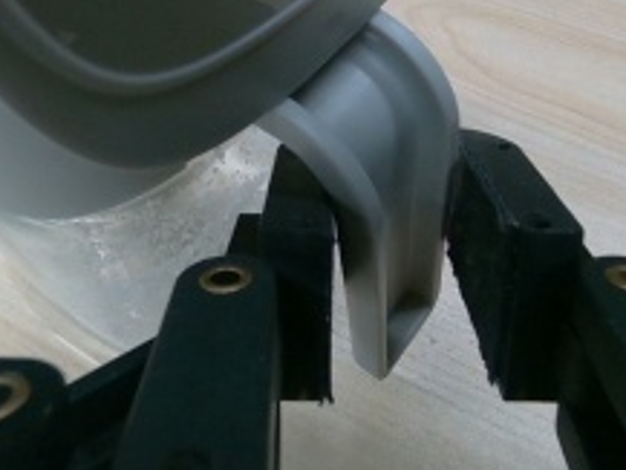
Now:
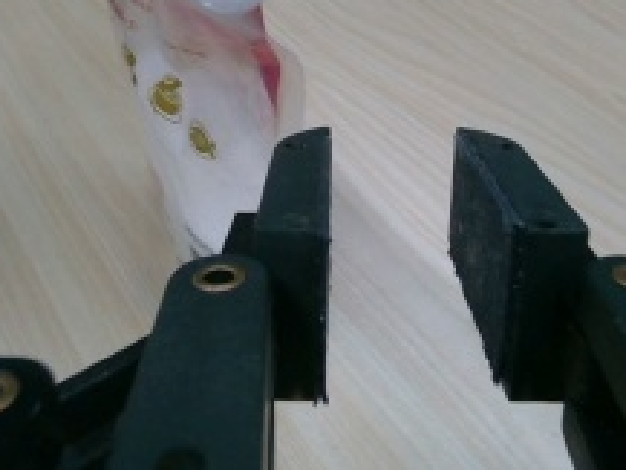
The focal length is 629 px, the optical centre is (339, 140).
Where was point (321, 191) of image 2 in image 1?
on the gripper
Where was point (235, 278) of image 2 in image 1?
on the gripper
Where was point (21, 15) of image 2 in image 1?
out of view
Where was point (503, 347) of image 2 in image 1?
on the gripper
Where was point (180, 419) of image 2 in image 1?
on the gripper
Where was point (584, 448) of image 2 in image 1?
on the gripper
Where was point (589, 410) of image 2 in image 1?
on the gripper
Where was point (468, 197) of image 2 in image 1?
on the gripper
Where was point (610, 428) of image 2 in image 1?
on the gripper
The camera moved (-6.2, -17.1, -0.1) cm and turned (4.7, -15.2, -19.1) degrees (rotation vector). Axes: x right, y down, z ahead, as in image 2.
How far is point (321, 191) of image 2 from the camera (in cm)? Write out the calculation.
In image 1: it moves with the camera, so can't triangulate
Depth by eye ≈ 8.3 cm
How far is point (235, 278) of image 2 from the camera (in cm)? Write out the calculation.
In image 1: it moves with the camera, so can't triangulate
Depth by eye ≈ 6.9 cm
